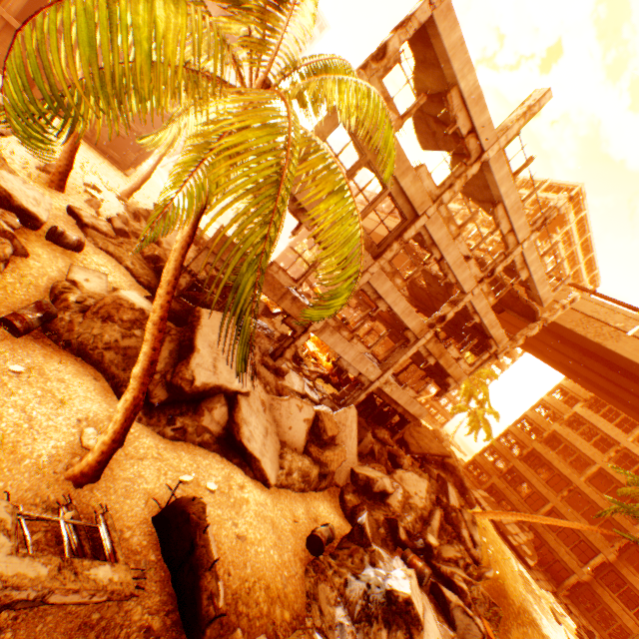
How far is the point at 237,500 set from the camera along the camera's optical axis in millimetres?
7520

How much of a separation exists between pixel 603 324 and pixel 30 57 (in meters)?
30.6

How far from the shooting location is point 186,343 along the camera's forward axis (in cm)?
910

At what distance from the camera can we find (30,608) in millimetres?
4117

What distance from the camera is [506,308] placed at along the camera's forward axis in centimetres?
2041

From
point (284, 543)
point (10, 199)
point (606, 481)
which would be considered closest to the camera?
point (284, 543)

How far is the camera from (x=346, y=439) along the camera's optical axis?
13430 millimetres

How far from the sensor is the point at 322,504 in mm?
10617

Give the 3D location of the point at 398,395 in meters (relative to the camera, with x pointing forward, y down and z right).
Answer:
(16.67, 3.99, 4.14)

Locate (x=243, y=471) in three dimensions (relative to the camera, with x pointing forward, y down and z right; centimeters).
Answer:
(853, 407, -204)

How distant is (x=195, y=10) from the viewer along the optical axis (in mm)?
3375

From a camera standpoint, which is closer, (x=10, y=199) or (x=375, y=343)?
(x=10, y=199)

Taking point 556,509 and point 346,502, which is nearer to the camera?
point 346,502

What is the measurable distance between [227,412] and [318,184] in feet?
21.9

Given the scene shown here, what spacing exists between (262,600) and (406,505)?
8494 mm

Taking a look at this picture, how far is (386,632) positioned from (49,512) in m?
7.26

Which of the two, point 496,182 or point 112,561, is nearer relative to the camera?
point 112,561

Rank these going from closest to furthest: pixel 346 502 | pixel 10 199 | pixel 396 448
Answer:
1. pixel 10 199
2. pixel 346 502
3. pixel 396 448

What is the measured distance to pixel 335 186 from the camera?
15.6ft

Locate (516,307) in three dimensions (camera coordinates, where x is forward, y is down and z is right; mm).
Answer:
(19453, -760, 12006)

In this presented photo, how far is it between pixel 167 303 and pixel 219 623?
5449 mm

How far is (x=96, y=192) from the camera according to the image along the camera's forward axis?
50.5ft

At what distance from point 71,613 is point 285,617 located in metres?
4.02
